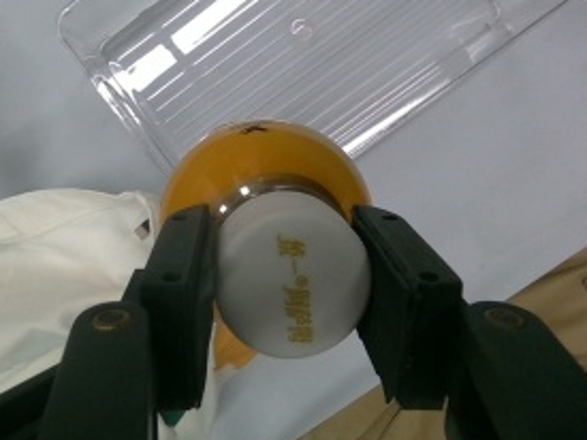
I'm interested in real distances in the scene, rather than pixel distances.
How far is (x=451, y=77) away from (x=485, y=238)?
0.126 meters

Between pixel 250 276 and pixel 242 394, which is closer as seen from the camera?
pixel 250 276

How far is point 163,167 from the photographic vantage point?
32.6 cm

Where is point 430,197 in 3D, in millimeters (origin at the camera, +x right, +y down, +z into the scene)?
(102, -17, 366)

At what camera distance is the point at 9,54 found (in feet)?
0.967

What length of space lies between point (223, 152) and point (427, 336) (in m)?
0.064

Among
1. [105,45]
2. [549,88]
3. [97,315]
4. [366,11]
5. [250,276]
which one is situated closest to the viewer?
[97,315]

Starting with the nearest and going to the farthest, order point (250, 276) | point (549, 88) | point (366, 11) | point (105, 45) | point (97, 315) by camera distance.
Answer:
point (97, 315) < point (250, 276) < point (105, 45) < point (366, 11) < point (549, 88)

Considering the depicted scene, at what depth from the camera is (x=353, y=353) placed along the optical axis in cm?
38.4

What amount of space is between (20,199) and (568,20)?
39.6 cm

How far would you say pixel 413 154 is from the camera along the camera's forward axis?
14.04 inches

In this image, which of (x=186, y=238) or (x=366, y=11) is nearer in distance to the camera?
(x=186, y=238)

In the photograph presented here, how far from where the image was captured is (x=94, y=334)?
6.4 centimetres

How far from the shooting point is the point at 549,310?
46.0cm

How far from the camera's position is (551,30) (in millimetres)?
355

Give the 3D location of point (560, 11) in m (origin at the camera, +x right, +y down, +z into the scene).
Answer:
(0.189, -0.149, 0.353)

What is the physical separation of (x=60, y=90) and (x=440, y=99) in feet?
0.894

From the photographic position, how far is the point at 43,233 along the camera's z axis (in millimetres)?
283

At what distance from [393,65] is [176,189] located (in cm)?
26.1

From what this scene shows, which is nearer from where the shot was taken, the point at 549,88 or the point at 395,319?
the point at 395,319

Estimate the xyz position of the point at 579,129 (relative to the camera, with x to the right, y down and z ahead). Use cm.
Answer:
(21.4, -6.9, 37.5)

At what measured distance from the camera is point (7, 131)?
304mm

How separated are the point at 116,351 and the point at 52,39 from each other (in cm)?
31.0
